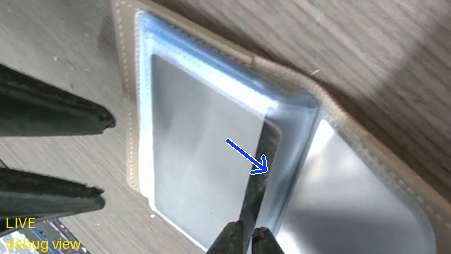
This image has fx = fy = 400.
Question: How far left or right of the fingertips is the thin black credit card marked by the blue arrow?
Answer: Right: 0.6cm.

